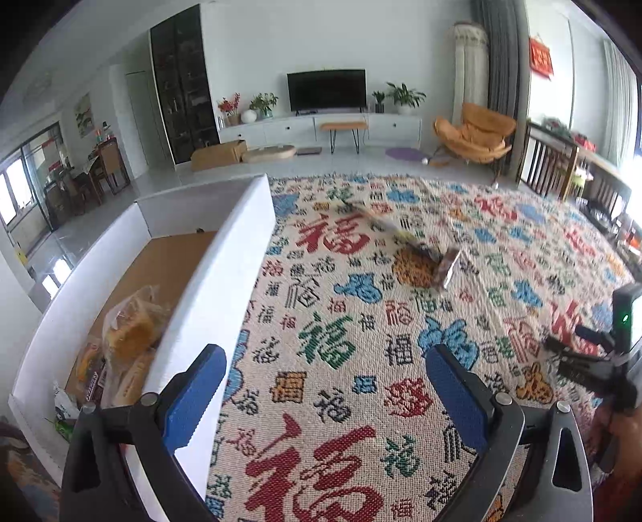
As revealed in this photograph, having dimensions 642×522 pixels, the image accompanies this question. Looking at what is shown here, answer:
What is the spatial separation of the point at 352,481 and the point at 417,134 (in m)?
2.931

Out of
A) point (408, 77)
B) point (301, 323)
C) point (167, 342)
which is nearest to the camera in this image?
point (167, 342)

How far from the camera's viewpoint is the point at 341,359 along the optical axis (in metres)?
0.252

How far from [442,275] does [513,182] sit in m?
2.527

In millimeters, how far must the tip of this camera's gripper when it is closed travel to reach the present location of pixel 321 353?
137

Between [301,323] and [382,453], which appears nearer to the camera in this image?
[382,453]

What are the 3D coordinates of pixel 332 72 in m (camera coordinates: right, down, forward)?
(0.092, -2.239, 2.040)

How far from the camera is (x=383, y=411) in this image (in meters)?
0.205

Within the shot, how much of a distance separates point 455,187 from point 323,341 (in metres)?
0.529

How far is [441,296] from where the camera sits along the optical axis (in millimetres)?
302

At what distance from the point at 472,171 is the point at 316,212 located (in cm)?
220.7

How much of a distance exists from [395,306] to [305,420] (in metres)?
0.171

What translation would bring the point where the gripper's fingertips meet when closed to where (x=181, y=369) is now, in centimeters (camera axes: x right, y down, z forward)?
(-11.3, 3.9, 3.2)

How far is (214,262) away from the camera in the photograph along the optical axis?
0.745 ft

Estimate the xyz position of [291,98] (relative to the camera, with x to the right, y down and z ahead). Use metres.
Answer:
(-0.382, -2.032, 2.286)

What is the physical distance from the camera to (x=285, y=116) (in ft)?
8.029

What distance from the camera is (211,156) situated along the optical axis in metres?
2.358

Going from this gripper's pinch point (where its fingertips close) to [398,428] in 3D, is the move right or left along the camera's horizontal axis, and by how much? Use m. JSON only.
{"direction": "right", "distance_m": 0.069}

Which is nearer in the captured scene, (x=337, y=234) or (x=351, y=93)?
(x=337, y=234)

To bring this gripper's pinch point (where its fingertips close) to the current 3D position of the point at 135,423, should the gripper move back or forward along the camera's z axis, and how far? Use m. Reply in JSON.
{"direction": "back", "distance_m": 0.082}

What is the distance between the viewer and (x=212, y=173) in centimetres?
231.9

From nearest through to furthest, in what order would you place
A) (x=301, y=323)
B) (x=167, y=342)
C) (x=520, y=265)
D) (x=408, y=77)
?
(x=167, y=342) < (x=301, y=323) < (x=520, y=265) < (x=408, y=77)

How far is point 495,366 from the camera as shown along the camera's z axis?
218mm

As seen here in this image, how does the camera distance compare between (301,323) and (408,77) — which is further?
(408,77)

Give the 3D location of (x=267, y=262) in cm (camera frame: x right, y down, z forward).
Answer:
(-8.7, -2.1, 37.2)

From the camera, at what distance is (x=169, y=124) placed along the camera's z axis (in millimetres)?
2343

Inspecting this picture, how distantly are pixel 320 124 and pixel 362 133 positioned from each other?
0.460m
